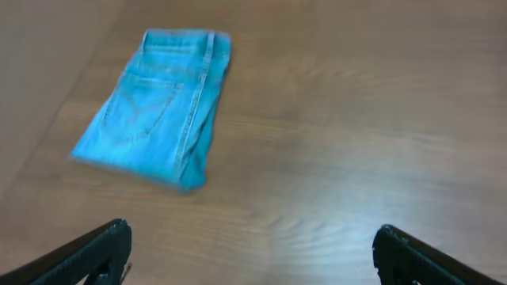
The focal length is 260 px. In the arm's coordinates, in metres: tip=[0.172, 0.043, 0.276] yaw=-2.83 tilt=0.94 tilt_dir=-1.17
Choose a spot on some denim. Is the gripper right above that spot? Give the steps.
Denim: at (146, 137)
Where the gripper would land: (278, 266)
Offset right in the image ~ -0.214 m
Offset up in the image ~ 0.195 m
Image right, in the arm's axes = (cos(yaw), sin(yaw)) = (cos(-2.83), sin(-2.83)) = (-0.952, -0.307)
Image up, in the arm's axes = (-sin(yaw), cos(yaw)) = (0.307, -0.952)
Move = offset right * image right + offset up * image up = -0.214 * (-0.952, -0.307) + 0.195 * (0.307, -0.952) = (0.264, -0.120) m
New position = tip + move = (0.172, 0.043) + (0.264, -0.120) = (0.436, -0.077) m
Distance to move = sqrt(0.264**2 + (-0.120)**2) = 0.290 m
Lined up (within 0.02 m)? 0.290 >= 0.02, so no
